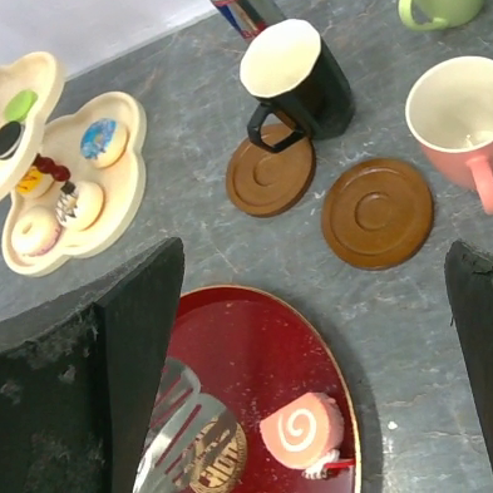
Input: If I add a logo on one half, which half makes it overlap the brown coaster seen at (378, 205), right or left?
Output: right
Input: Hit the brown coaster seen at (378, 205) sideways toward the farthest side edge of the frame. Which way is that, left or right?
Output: left
